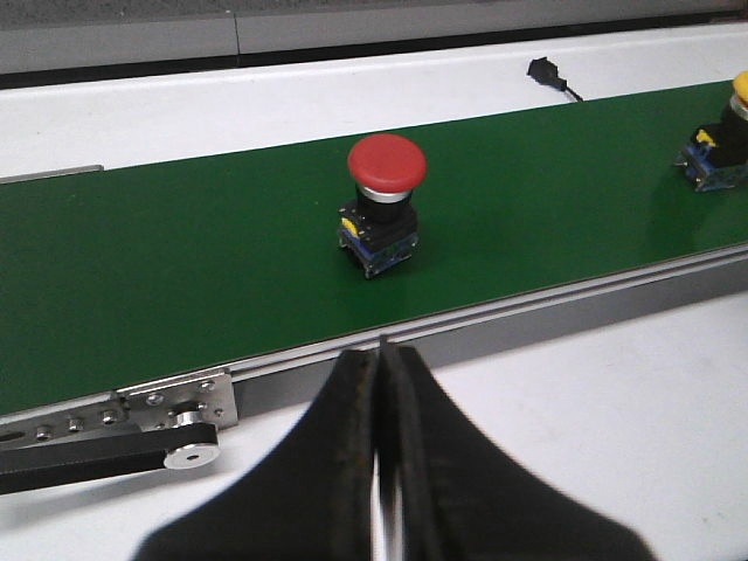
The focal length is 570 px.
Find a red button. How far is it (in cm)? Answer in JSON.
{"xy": [386, 163], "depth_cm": 26.8}
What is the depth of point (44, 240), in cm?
32.0
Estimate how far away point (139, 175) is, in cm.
35.6
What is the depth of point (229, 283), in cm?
31.4
